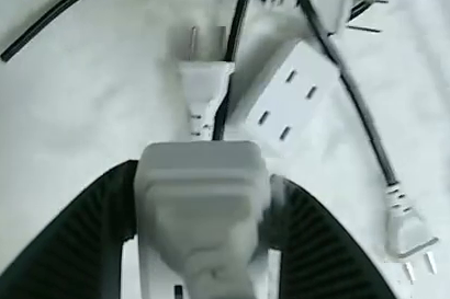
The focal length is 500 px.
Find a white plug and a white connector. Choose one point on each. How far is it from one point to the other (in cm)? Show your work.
White plug: at (285, 95), depth ≈ 21.3 cm
White connector: at (204, 79), depth ≈ 21.1 cm
Offset in the image plane ≈ 3.5 cm
Depth offset = 21.3 - 21.1 = 0.2 cm
Distance = sqrt(offset in the image plane^2 + depth offset^2) = sqrt(3.5^2 + 0.2^2) = 3.5 cm
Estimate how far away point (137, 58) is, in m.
0.218
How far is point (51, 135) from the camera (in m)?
0.213
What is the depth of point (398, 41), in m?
0.243
